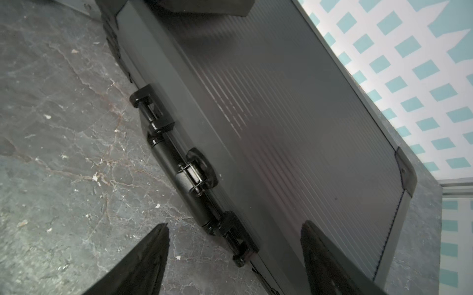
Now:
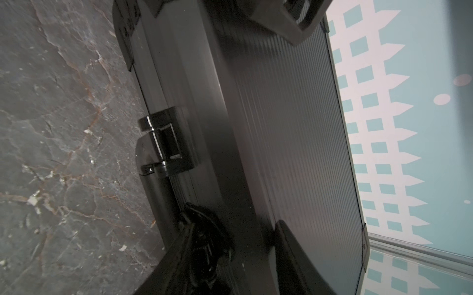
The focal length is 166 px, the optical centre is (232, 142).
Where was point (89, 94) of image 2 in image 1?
[112, 107]
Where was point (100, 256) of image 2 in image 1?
[143, 211]
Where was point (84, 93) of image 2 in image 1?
[109, 107]
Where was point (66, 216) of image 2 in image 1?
[115, 186]
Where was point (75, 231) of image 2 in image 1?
[123, 195]
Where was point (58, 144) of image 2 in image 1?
[101, 142]
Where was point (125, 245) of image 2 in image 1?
[158, 204]
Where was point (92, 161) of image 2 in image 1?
[124, 149]
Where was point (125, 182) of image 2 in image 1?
[148, 160]
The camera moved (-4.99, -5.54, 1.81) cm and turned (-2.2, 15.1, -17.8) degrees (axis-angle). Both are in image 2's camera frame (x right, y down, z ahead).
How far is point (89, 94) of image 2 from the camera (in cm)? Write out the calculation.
Same point in image 1: (112, 107)
Lens distortion: small
With the camera's turn undone = (112, 107) rotated by (2.2, -15.1, 17.8) degrees = (50, 37)
Shift in y = 37 - 94 = -57 px
Pixels from centre = 37 - 142 = -105 px
Depth = (focal length * move down - pixels from centre * move ahead) / shift = (166 * (-5.54) - (-105) * 1.81) / (-57) = (-919.64 - (-190.05)) / (-57) = -729.59 / (-57) = 12.8 cm
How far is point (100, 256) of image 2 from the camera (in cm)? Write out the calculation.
Same point in image 1: (143, 211)
Lens distortion: small, but non-square pixels can throw off triangulation
Depth by eye ≈ 12.1 cm
